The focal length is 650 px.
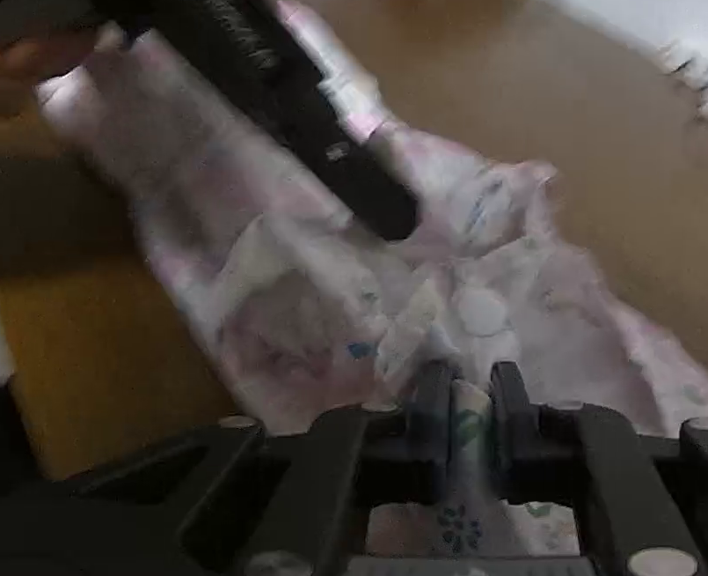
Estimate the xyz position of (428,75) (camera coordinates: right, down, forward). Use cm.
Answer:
(5.0, -14.8, 43.9)

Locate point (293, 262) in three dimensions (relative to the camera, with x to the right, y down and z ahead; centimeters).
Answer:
(-1.5, -0.6, 16.5)

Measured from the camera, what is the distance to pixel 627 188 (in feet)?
1.205

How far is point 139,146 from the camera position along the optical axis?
0.244 meters

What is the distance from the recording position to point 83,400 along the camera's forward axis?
17.0 cm

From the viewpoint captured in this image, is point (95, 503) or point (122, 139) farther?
point (122, 139)

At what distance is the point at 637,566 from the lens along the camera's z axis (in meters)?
0.055

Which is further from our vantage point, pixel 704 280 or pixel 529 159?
pixel 529 159

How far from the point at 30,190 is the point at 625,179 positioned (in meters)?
0.332

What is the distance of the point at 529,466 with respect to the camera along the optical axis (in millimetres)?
92

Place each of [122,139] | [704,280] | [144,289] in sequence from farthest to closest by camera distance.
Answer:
[704,280]
[122,139]
[144,289]

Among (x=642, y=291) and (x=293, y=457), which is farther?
(x=642, y=291)

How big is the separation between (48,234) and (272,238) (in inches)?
4.07

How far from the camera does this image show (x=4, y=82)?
0.157 metres

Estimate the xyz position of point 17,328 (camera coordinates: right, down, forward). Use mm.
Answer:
(-104, 14, 182)

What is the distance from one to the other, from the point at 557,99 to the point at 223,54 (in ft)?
1.305

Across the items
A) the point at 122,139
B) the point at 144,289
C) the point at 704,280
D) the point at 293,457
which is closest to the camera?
the point at 293,457

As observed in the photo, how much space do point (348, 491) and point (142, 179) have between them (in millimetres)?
198

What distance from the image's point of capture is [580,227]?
0.312m

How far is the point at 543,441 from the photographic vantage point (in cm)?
9.5

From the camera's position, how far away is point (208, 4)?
128 mm

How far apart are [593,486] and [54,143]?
0.864 ft

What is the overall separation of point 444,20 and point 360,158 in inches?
18.73
